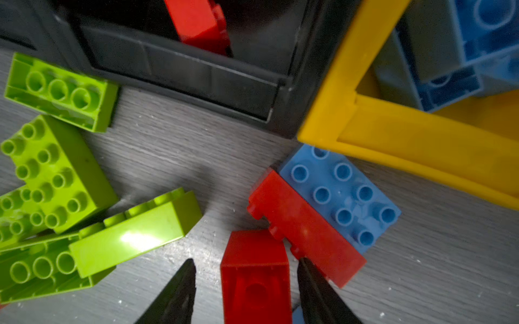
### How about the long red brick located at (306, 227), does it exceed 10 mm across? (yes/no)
yes

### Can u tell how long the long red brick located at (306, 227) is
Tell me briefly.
64 mm, roughly.

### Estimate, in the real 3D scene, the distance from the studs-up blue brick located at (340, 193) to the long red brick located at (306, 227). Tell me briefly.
It's about 28 mm.

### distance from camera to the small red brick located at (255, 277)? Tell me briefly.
About 85 mm from the camera.

